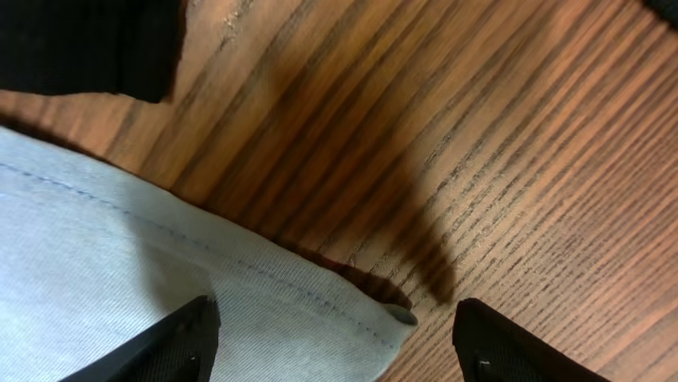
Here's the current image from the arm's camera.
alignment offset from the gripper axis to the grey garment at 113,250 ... Left by 2 in, then up by 1 in
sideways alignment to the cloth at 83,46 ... Left by 2 in
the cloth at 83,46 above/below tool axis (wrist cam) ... Up by 3 in
